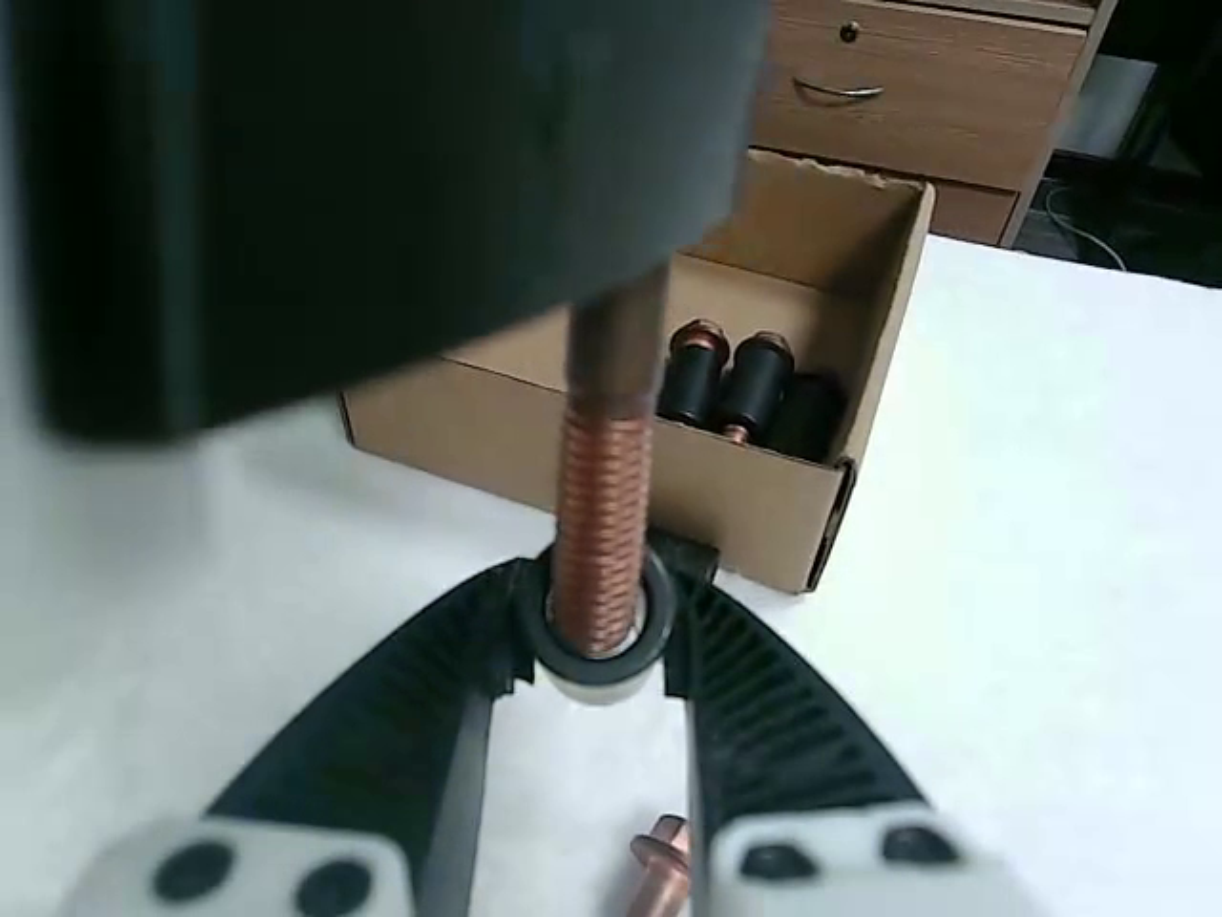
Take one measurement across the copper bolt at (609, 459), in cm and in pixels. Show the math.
True span ≈ 1.1 cm
Edges: (563, 456), (650, 463)
Span in pixels = √((650 - 563)² + (463 - 456)²) = 87 px
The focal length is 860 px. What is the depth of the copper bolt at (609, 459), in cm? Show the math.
Depth = focal length × true span / span in pixels = 860 × 1.1 / 87 = 10.9 cm
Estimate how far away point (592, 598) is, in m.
0.12
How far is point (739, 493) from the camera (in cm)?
26.5
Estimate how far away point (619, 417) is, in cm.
10.4
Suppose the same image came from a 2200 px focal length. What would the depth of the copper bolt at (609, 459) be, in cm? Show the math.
Depth = focal length × true span / span in pixels = 2200 × 1.1 / 87 = 27.8 cm
